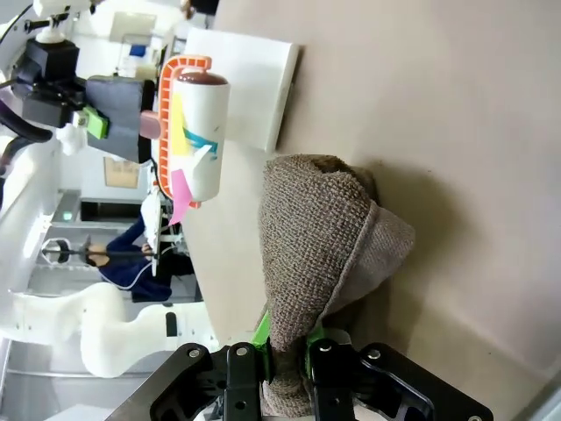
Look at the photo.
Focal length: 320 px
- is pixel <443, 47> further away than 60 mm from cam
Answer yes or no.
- yes
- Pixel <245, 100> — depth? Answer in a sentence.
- The depth of pixel <245, 100> is 290 mm.
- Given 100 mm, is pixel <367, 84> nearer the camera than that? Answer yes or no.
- no
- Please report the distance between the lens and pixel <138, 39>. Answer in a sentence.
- Pixel <138, 39> appears at a camera distance of 4371 mm.
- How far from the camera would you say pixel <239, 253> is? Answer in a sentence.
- Looking through the camera, pixel <239, 253> is about 396 mm away.
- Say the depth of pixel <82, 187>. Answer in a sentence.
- Relative to the camera, pixel <82, 187> sits at a depth of 4762 mm.
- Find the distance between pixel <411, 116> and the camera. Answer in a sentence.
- The depth at pixel <411, 116> is 161 mm.
